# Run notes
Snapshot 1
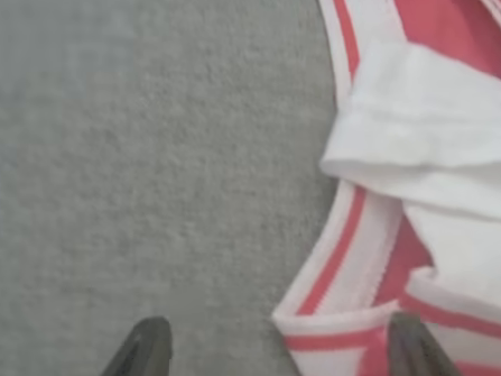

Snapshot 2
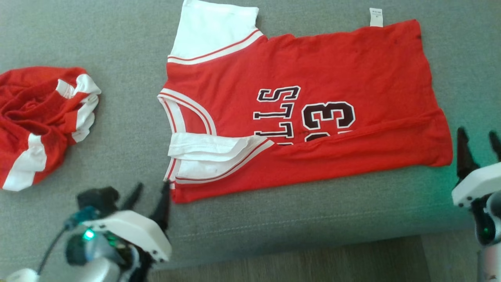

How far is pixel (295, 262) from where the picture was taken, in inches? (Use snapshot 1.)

5.0 inches

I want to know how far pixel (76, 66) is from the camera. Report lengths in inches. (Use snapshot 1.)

5.2 inches

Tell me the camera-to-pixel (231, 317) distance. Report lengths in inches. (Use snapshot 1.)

4.7 inches

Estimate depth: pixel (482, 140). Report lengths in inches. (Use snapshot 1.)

4.9 inches

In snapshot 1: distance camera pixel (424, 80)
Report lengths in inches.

5.3 inches

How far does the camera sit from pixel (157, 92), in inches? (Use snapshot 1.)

5.3 inches

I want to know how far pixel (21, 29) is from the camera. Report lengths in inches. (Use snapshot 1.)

5.2 inches

